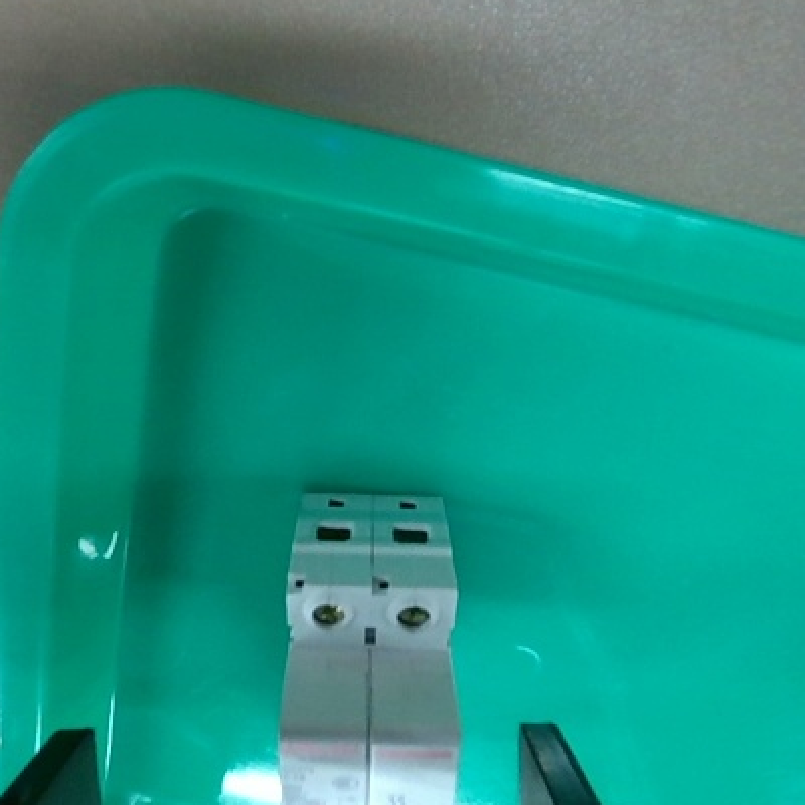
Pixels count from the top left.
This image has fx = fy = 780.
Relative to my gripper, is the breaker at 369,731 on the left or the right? right
